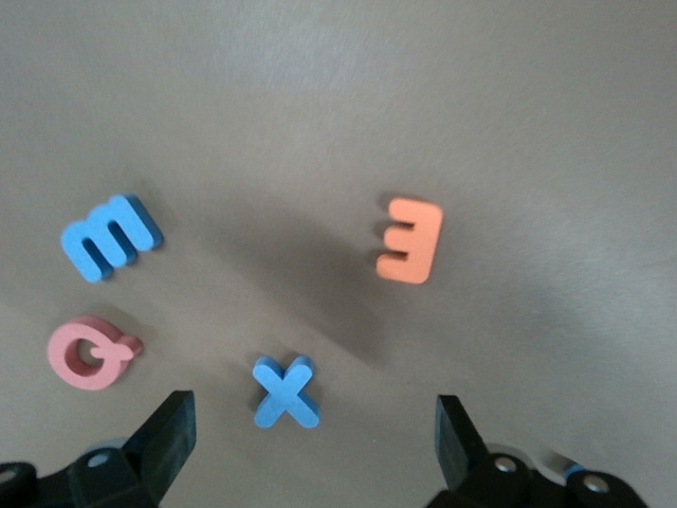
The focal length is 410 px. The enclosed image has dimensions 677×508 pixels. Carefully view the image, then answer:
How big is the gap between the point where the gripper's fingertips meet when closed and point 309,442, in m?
0.039

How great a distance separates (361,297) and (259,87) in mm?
92

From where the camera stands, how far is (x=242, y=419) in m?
0.192

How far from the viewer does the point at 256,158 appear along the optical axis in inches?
6.34

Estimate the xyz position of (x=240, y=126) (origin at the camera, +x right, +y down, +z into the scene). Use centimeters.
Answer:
(-3.9, -5.1, 15.8)

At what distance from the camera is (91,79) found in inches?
6.15

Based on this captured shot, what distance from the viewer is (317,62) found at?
0.151 meters

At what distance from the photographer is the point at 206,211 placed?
168mm

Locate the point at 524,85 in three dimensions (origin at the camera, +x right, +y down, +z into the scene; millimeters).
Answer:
(67, -64, 150)

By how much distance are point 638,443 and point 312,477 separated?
0.152m

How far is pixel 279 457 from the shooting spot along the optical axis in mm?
197

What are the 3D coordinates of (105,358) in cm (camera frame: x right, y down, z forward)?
(-10.4, 4.4, 17.9)

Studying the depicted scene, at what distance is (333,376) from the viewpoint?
18.4 centimetres

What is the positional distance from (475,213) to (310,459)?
13.8cm

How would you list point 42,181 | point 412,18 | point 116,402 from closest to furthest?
1. point 412,18
2. point 42,181
3. point 116,402

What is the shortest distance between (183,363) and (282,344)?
48 millimetres

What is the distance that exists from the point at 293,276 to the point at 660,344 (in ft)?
0.520

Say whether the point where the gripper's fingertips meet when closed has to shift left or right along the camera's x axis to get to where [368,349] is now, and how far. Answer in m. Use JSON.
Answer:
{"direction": "right", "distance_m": 0.022}

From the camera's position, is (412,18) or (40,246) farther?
(40,246)

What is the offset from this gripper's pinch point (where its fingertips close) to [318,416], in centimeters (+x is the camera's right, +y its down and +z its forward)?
(0.0, 0.9, 2.0)

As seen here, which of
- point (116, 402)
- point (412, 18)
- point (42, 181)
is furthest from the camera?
point (116, 402)

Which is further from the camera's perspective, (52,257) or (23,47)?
(52,257)

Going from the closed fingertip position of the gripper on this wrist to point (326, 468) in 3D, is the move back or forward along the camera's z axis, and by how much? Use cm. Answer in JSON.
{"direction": "forward", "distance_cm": 3.3}

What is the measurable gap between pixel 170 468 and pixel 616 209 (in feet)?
0.611

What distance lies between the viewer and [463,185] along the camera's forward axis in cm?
16.0

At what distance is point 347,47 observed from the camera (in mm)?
149
